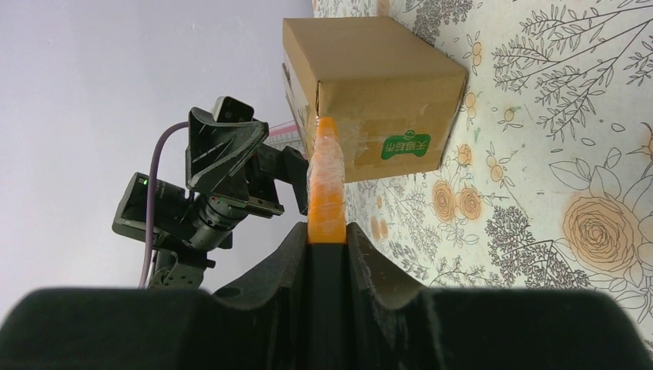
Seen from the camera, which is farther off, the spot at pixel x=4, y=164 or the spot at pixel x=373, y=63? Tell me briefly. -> The spot at pixel x=4, y=164, it's more distant.
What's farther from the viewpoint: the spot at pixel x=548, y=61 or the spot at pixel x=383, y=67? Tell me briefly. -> The spot at pixel x=383, y=67 sits farther back.
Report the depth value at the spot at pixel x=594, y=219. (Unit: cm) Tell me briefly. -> Close to 17.1 cm.
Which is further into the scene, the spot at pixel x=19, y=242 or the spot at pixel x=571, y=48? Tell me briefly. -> The farther one is the spot at pixel x=19, y=242.
